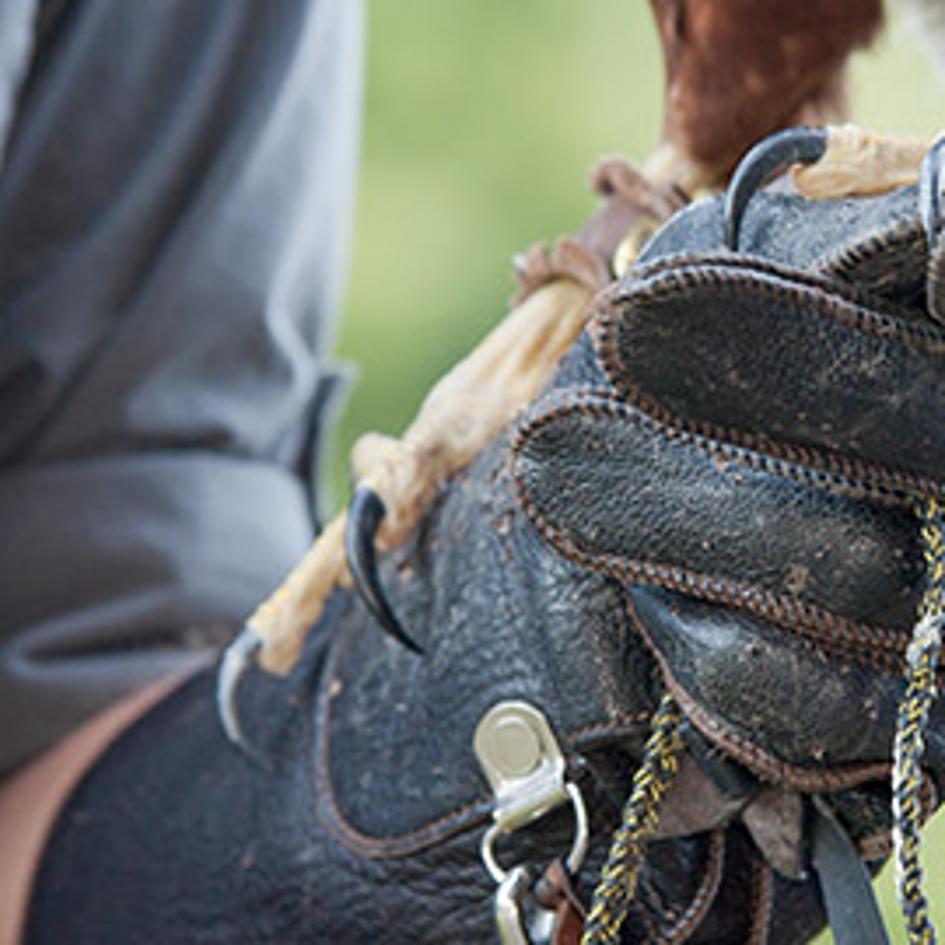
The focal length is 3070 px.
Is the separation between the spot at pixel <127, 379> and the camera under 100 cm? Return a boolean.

True

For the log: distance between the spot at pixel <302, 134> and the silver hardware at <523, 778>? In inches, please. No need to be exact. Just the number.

10

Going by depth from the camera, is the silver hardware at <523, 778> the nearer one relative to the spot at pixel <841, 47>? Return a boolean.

True

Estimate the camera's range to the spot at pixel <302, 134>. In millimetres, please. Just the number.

668

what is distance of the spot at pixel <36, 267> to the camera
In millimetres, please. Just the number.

624

